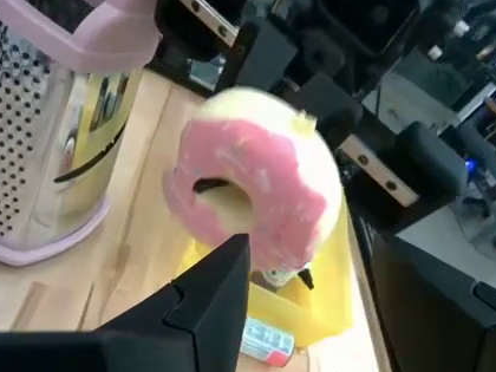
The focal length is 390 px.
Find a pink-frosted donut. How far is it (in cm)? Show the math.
Pixel: (253, 144)
Opposite edges: (181, 139), (336, 220)
Size in pixels = √((336 − 181)² + (220 − 139)²) = 175 px
Physical size ≈ 6.3 cm
Depth = focal length × physical size / size in pixels = 390 × 6.3 / 175 = 14.0 cm
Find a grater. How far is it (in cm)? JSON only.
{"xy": [43, 43], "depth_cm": 21.1}
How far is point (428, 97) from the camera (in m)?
5.42
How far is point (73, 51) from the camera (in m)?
0.21
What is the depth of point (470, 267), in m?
2.84
